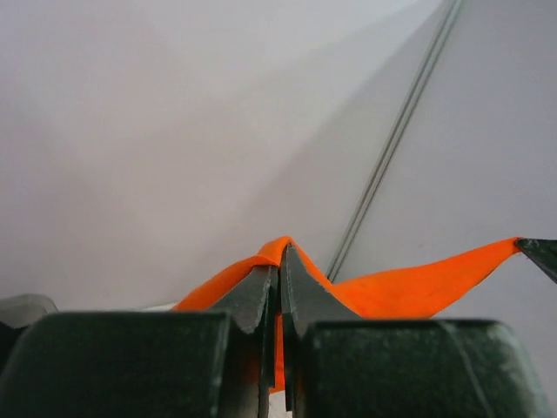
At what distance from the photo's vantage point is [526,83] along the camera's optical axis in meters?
0.743

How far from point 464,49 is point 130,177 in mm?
833

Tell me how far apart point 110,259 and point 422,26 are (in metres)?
0.894

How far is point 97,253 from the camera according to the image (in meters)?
0.658

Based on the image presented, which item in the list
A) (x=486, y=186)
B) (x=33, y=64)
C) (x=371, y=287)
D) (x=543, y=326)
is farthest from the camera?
(x=486, y=186)

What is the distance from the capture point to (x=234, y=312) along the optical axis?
3.09 inches

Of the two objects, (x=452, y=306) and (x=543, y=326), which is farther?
(x=452, y=306)

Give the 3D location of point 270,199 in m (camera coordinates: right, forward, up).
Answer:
(-0.033, 0.843, 0.026)

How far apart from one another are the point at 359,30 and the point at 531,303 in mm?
703

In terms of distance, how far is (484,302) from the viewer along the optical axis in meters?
0.811

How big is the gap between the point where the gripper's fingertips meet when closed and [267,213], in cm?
71.5

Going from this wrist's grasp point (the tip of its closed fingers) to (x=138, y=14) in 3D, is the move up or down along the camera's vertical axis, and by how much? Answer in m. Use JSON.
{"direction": "up", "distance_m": 0.307}

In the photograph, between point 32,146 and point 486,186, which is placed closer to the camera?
point 32,146

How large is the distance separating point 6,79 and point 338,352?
1.953 feet

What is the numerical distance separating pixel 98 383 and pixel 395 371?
0.087ft

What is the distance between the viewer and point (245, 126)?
69.8 centimetres

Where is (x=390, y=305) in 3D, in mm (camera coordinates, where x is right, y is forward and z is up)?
(95, 303, -85)

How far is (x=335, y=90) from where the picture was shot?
77.8 cm

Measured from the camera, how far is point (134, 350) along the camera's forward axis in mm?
32

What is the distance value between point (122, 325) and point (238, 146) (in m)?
0.698

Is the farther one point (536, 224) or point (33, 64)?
point (536, 224)

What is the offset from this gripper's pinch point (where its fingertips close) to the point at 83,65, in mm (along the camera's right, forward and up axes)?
(-290, 342, 229)

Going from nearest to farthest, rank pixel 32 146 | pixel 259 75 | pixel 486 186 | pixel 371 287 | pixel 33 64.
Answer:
pixel 371 287 < pixel 33 64 < pixel 32 146 < pixel 259 75 < pixel 486 186

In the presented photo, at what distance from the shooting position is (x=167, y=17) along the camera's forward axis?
51.9 centimetres

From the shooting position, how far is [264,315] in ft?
0.249

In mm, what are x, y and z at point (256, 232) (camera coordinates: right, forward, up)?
(-70, 875, -55)

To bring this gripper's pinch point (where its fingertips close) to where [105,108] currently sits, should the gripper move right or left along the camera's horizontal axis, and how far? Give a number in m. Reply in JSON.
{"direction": "left", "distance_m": 0.281}
